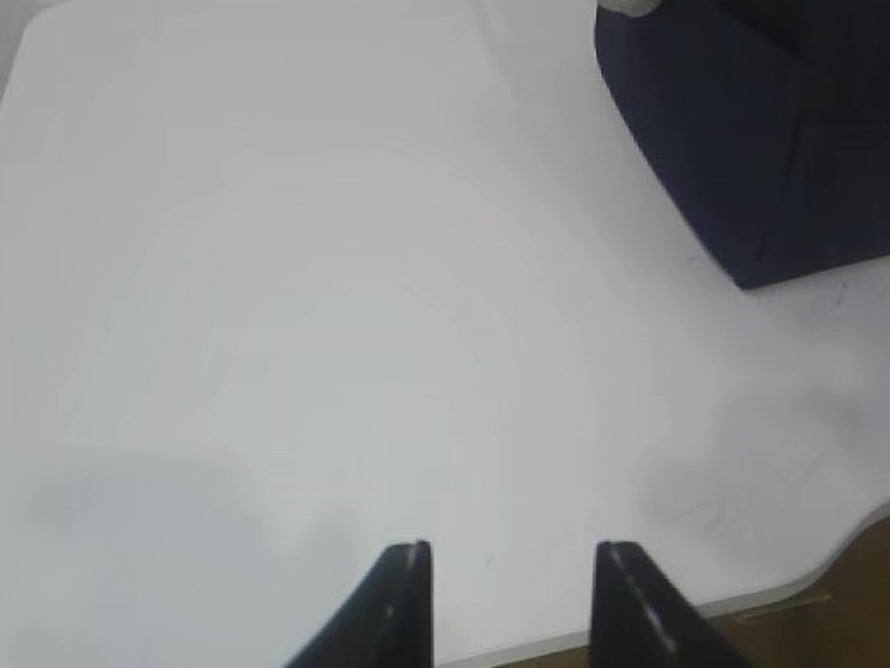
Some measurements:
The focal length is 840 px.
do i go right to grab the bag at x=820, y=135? yes
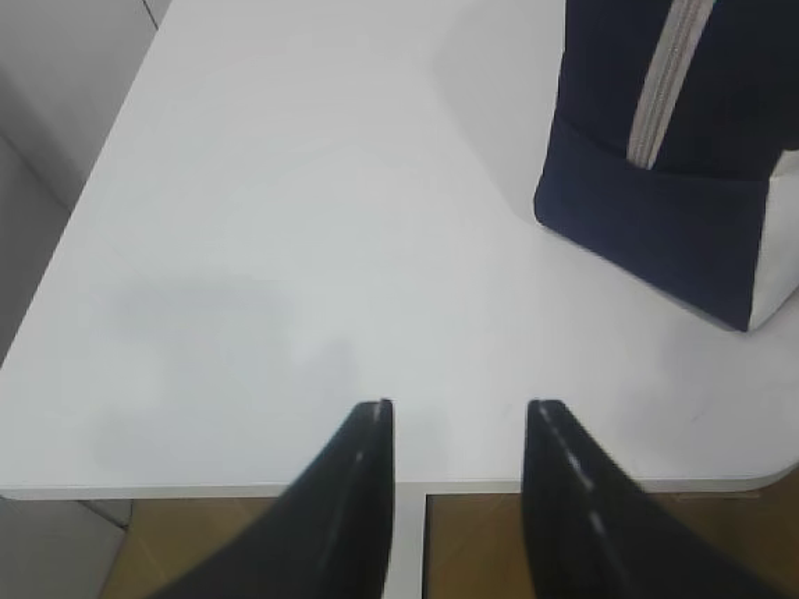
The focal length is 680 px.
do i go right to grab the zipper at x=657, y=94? yes
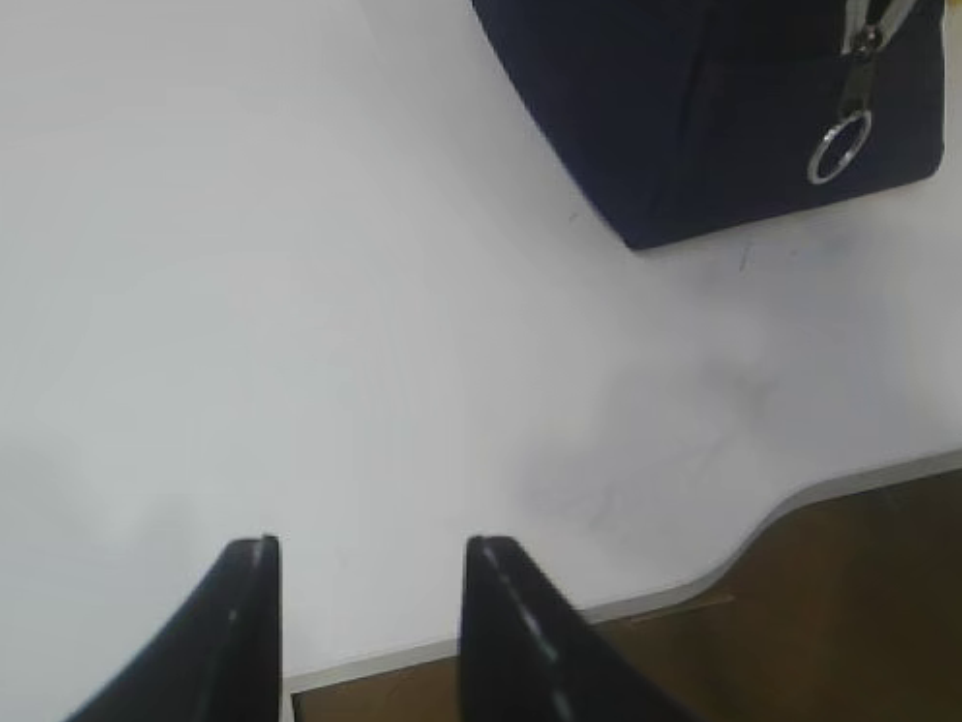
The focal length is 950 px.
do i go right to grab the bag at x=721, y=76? yes
